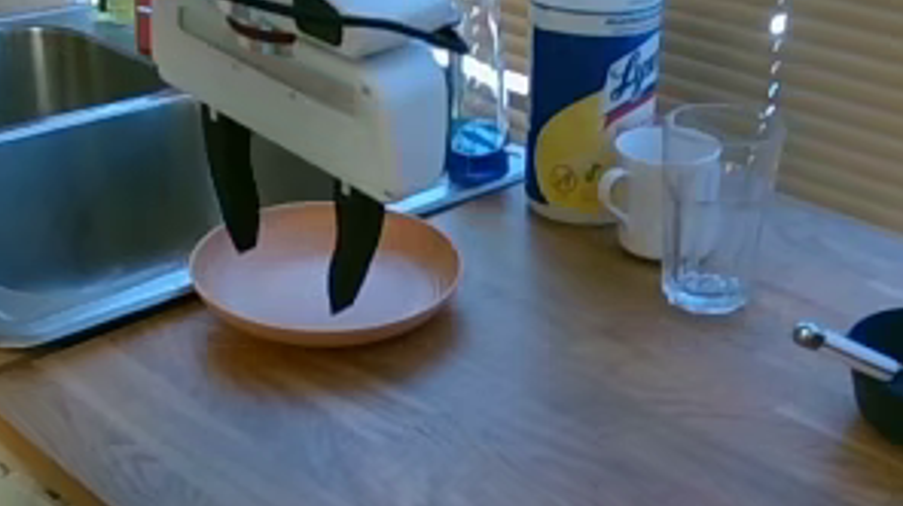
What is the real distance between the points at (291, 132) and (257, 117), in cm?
2.7
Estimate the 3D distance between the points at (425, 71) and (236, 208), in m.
0.185
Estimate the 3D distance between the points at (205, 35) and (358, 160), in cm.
12.2
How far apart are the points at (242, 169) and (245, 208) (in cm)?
2.7
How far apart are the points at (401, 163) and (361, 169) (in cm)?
3.2
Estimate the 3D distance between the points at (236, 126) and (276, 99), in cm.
6.0
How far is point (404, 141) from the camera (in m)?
0.584
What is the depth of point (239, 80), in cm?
64.7
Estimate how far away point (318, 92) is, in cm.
60.9
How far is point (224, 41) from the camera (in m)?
0.645
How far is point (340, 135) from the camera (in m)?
0.612
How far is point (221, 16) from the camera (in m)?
0.638
